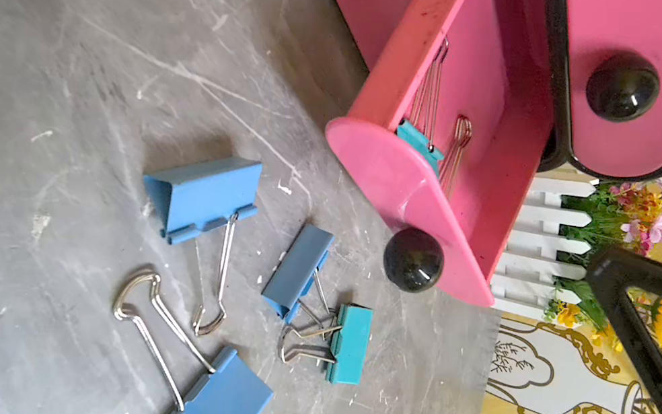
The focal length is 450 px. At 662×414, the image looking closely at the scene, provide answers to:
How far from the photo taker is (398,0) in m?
0.246

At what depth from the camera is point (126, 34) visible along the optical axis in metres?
0.170

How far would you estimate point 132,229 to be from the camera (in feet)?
0.600

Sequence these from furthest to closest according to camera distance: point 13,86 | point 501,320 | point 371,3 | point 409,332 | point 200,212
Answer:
point 501,320 → point 409,332 → point 371,3 → point 200,212 → point 13,86

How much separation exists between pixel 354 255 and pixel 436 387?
278 millimetres

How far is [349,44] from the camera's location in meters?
0.294

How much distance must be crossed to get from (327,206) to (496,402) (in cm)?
63.6

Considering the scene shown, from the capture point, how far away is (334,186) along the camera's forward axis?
301mm

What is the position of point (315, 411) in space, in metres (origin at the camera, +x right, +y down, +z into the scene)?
(-0.011, 0.135, 0.316)

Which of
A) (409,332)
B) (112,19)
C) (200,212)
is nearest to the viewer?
(112,19)

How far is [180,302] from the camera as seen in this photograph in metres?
0.207

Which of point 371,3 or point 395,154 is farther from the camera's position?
point 371,3

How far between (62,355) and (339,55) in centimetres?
21.5

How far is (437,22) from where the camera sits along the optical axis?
183 mm

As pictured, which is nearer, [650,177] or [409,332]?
[650,177]

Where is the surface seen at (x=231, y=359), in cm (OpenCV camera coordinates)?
(-5.1, 7.3, 22.8)

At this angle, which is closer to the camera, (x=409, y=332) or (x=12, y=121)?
(x=12, y=121)

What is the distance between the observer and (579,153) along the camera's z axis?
11.82 inches

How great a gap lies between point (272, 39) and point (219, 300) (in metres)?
0.129

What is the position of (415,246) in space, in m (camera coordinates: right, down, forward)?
(0.041, 0.018, 0.218)

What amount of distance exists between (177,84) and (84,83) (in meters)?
0.040

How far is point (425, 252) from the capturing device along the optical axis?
21.7 cm
